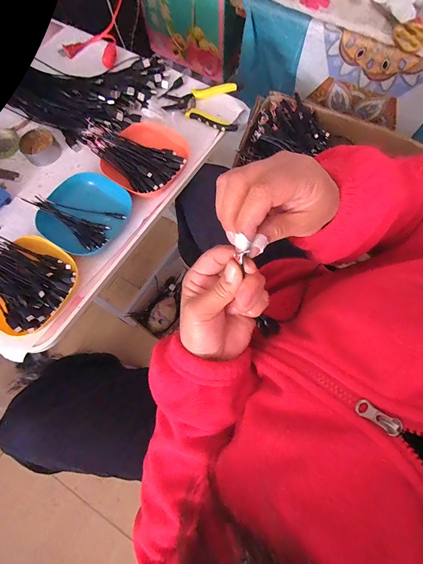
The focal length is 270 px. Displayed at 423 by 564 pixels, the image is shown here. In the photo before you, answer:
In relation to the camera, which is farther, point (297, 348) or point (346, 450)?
point (297, 348)

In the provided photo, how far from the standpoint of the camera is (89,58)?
0.60 metres

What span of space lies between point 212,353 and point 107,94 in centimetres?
54.2

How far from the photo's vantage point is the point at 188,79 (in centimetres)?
54.4

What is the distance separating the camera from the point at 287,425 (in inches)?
7.72

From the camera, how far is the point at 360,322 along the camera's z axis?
0.698 feet

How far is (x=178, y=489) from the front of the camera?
0.25 meters

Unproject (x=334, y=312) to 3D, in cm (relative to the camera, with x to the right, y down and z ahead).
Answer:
(10.9, 2.7, 24.0)

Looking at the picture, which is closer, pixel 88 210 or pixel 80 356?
pixel 88 210

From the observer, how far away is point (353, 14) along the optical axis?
58.6cm

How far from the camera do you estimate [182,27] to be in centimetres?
85.7

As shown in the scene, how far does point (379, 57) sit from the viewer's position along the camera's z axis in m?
0.56

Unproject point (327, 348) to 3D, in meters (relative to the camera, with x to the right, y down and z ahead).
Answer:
(0.093, 0.053, 0.217)

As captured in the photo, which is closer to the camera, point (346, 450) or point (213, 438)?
point (346, 450)

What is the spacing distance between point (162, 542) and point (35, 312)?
316 mm

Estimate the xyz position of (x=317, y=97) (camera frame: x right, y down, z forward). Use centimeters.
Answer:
(27.6, -47.8, 70.5)

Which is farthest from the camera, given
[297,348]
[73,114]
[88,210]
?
[73,114]

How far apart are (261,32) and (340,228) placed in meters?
0.67

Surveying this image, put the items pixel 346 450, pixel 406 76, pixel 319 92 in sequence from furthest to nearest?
pixel 319 92 → pixel 406 76 → pixel 346 450

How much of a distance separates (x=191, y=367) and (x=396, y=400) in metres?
0.15

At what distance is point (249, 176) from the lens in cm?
19.4

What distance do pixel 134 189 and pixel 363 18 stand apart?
2.030 feet

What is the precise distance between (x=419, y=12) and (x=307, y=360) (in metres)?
0.79
